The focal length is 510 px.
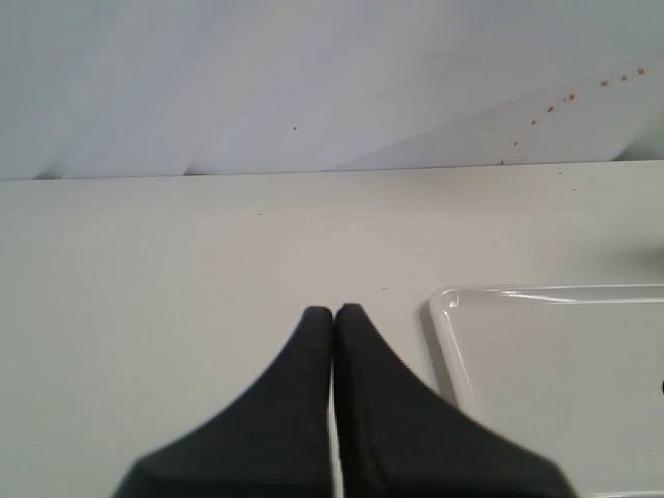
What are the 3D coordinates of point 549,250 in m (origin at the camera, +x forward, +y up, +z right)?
(0.501, -0.024, 0.214)

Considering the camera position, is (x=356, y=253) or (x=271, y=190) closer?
(x=356, y=253)

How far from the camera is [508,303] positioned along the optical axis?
1.405 feet

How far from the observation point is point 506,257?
0.491 m

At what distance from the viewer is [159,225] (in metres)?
0.563

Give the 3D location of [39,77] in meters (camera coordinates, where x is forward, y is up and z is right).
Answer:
(0.594, 0.171, -0.334)

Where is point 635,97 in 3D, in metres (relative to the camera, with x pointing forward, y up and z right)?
(0.638, 0.159, 0.377)

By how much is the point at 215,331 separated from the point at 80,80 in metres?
0.372

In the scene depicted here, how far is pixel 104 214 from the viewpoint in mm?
589

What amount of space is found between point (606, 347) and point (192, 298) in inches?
13.08

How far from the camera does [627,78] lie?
2.038 ft

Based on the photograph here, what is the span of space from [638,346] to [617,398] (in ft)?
0.207

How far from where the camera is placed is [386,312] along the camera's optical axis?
422 mm

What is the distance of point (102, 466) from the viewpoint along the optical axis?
1.011ft

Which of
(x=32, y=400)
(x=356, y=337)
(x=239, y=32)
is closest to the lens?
(x=356, y=337)

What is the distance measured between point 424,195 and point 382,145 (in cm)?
9.2

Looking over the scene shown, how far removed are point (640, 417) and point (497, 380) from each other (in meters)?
0.087

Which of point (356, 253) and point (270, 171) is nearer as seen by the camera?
point (356, 253)

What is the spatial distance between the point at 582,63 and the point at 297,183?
366mm

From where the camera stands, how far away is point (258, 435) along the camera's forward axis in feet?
0.222

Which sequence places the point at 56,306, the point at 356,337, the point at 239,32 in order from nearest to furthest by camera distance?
the point at 356,337, the point at 56,306, the point at 239,32

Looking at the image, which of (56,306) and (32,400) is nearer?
(32,400)

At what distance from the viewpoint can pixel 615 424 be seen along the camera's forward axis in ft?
1.057
